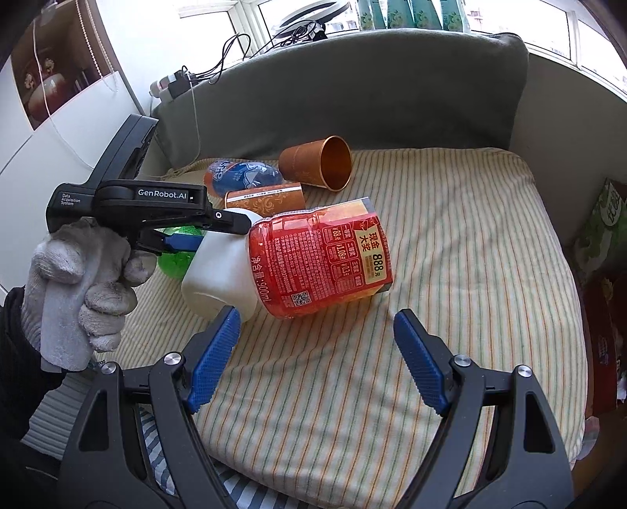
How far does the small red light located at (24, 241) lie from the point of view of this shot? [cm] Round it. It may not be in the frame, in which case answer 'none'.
none
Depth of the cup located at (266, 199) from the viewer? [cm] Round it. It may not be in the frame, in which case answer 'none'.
24
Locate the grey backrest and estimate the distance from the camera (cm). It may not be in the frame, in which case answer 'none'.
(353, 86), 33 centimeters
